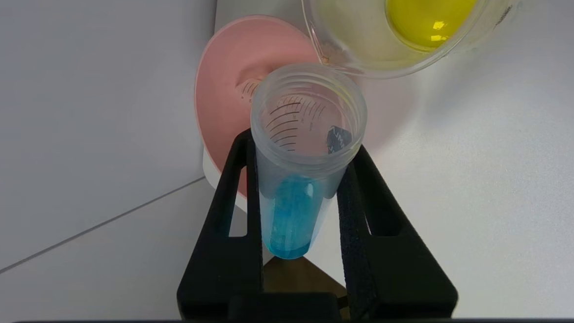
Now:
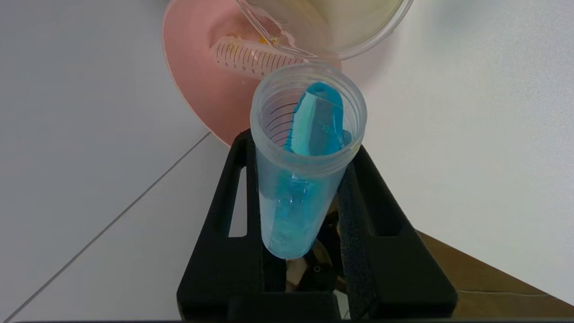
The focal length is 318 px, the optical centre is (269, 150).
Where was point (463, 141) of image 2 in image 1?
[461, 222]
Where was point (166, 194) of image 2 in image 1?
[137, 231]
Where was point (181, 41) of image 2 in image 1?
[215, 72]
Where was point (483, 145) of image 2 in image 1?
[481, 229]
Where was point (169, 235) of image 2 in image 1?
[123, 281]
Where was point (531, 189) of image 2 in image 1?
[526, 285]
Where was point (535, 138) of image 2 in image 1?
[533, 226]
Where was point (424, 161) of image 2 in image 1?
hidden
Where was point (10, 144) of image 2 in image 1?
[12, 115]
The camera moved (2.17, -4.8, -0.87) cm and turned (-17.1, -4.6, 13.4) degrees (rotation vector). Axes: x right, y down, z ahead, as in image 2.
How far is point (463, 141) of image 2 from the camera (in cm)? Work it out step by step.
Same point in image 1: (461, 222)
Lens distortion: small
With the camera's turn undone = (461, 222) rotated by (17.1, 4.6, -13.4) degrees = (498, 76)
Disparity in y = 76 - 141 = -65 px
Pixels from centre = 76 - 150 = -74 px
Depth = (focal length · move down - pixels from centre · move ahead) / disparity = (318 · (-4.8) - (-74) · (-0.87)) / (-65) = (-1526.4 - 64.38) / (-65) = -1590.78 / (-65) = 24.5 cm
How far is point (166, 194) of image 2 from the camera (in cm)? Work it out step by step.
Same point in image 1: (137, 231)
Lens distortion: small
With the camera's turn undone = (137, 231) rotated by (17.1, 4.6, -13.4) degrees = (181, 158)
Disparity in y = 158 - 194 = -36 px
Pixels from centre = 158 - 150 = 8 px
Depth = (focal length · move down - pixels from centre · move ahead) / disparity = (318 · (-4.8) - 8 · (-0.87)) / (-36) = (-1526.4 - (-6.96)) / (-36) = -1519.44 / (-36) = 42.2 cm
